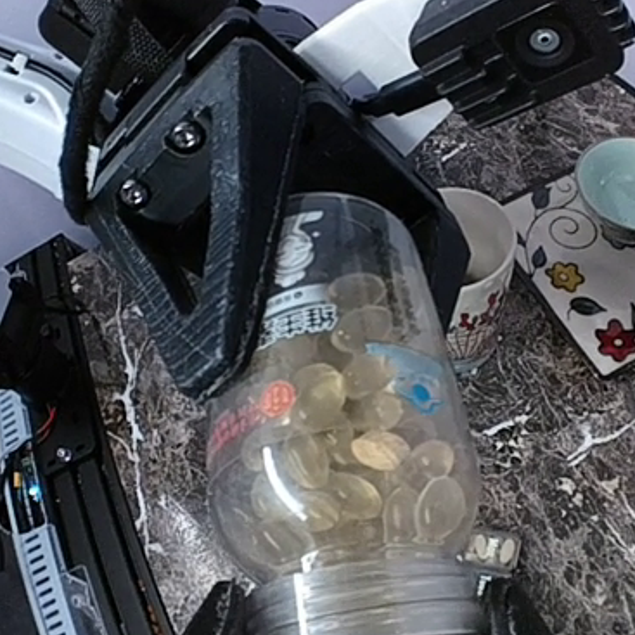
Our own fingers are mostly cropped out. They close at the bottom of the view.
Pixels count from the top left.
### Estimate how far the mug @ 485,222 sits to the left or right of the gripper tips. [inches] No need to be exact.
right: 3

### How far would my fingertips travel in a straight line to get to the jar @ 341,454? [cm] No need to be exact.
3

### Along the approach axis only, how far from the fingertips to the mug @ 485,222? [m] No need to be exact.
0.35

